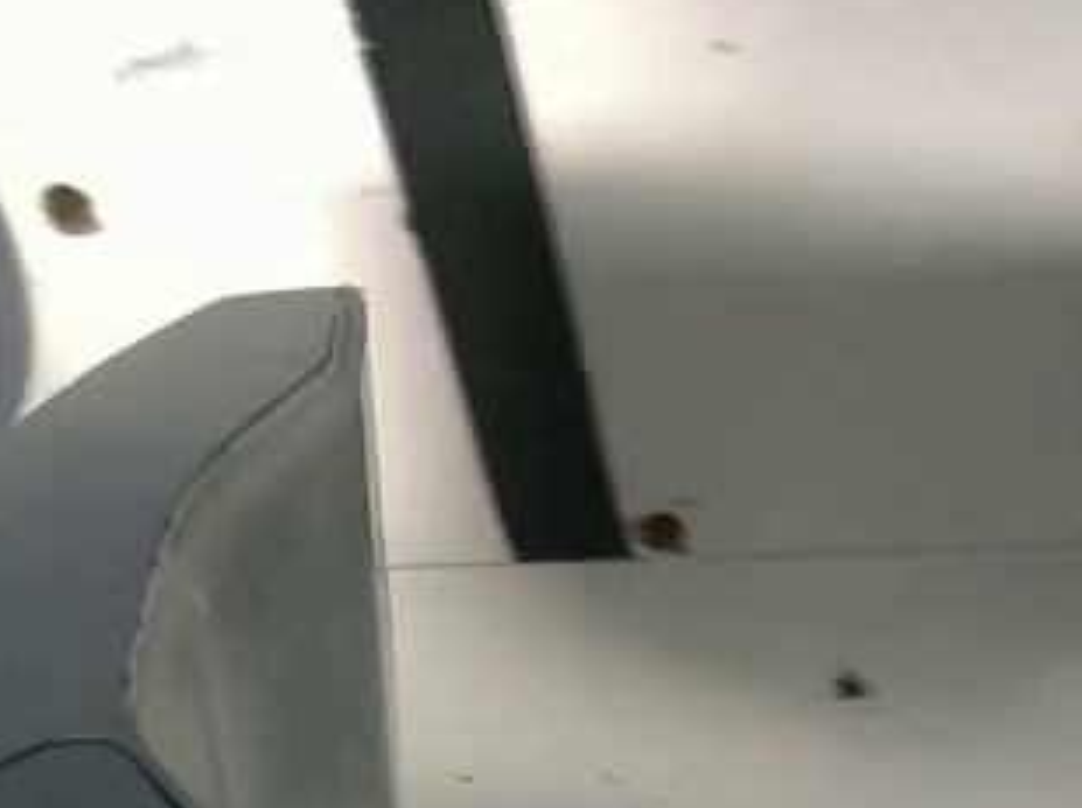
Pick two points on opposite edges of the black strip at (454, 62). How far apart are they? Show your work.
Actual size ≈ 1.8 cm
Edge pixels: (375, 86), (503, 49)
Size in the image = √((503 − 375)² + (86 − 49)²) = 133 px
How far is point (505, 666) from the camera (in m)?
0.24
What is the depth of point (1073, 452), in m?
0.19
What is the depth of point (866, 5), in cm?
16.0
